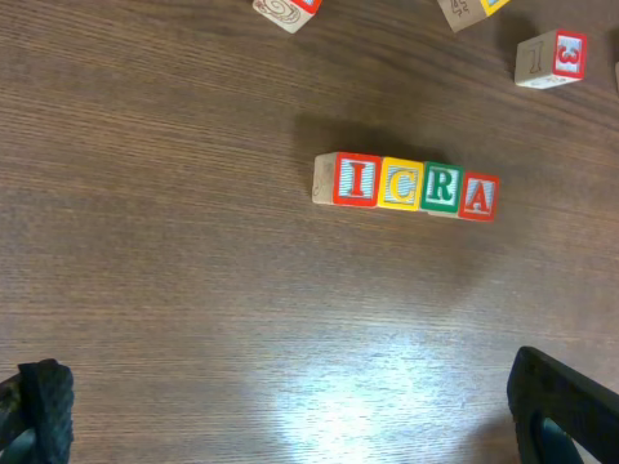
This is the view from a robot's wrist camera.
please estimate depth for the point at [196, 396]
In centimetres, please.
It's roughly 25.3 centimetres from the lens.
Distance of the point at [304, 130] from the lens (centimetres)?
The depth is 26.2 centimetres.
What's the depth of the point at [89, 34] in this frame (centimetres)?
I'd estimate 21.0 centimetres.
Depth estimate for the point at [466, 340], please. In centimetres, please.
The camera is 33.1 centimetres from the point at [466, 340].
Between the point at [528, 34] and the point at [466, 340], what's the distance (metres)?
roughly 0.236 metres
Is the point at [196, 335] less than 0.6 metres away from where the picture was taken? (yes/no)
Yes.
